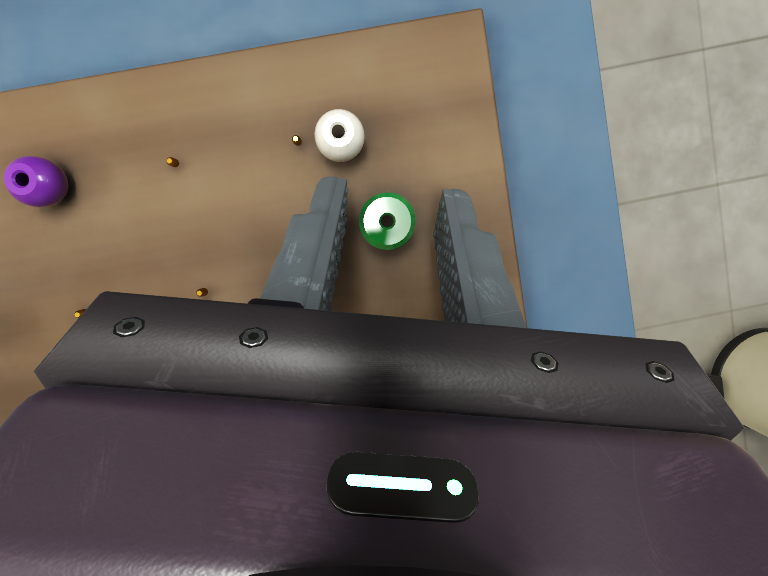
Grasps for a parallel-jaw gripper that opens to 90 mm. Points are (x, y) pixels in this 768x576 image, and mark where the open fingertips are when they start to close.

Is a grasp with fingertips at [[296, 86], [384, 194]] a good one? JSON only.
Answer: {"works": false, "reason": "blocked"}

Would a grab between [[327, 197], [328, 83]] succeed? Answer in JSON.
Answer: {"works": true}

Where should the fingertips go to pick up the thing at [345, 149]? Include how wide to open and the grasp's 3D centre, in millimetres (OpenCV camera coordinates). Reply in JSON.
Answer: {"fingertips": [[292, 157], [389, 125]], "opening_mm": 42, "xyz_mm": [-18, -60, 174]}

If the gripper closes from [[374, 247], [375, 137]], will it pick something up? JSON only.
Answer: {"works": false, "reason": "blocked"}

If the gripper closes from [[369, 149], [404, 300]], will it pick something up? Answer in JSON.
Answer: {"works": false, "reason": "blocked"}

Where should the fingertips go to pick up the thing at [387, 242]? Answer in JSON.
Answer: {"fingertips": [[343, 190], [431, 250]]}

